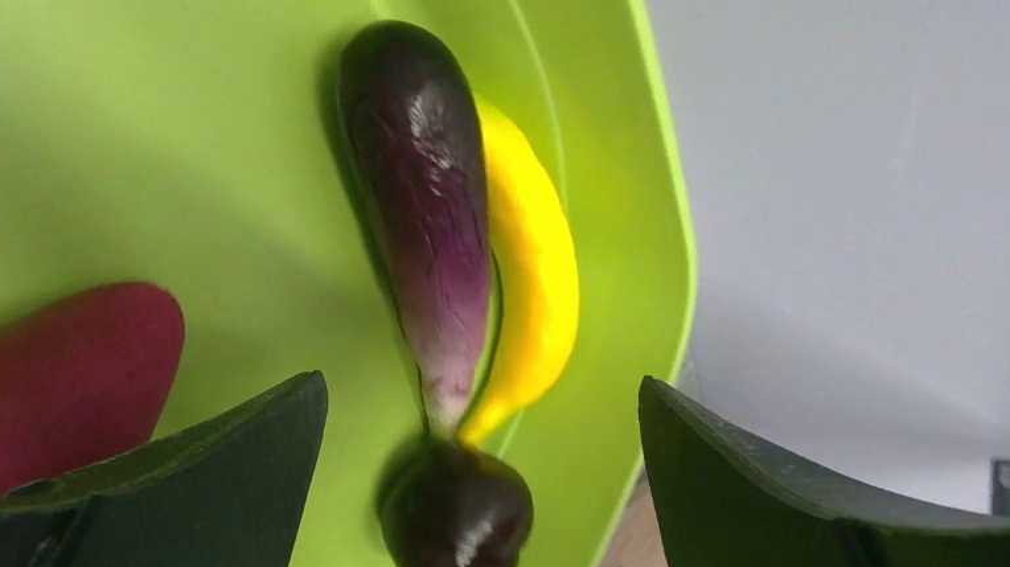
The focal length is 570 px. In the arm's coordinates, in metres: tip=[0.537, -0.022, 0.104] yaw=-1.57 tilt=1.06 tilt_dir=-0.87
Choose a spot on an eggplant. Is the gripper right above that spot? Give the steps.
Eggplant: pixel (406, 99)
Where the gripper would land: (292, 328)
Offset right in the picture: about 0.022 m
Offset up in the picture: about 0.074 m
Picture right, in the arm's axes = (cos(yaw), sin(yaw)) = (cos(-1.57), sin(-1.57)) = (0.001, -1.000)
Picture up, in the arm's axes = (-sin(yaw), cos(yaw)) = (1.000, 0.001)
Move = offset right * picture right + offset up * picture up = 0.022 * (0.001, -1.000) + 0.074 * (1.000, 0.001) = (0.074, -0.022) m
Goal = tip + move = (0.537, -0.022) + (0.074, -0.022) = (0.611, -0.044) m
Distance to move = sqrt(0.074^2 + (-0.022)^2) = 0.077 m
Lined up (within 0.02 m)? 0.077 >= 0.02, so no
